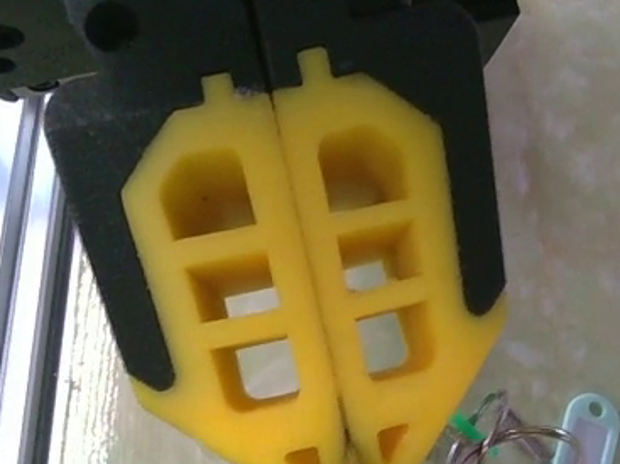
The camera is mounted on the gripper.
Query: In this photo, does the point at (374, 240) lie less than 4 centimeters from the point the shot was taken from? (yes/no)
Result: no
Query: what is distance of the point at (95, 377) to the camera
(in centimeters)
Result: 25.7
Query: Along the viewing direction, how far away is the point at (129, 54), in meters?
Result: 0.079
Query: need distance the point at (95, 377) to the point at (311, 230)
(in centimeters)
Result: 20.3
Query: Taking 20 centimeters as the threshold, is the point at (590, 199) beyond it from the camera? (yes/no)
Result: yes
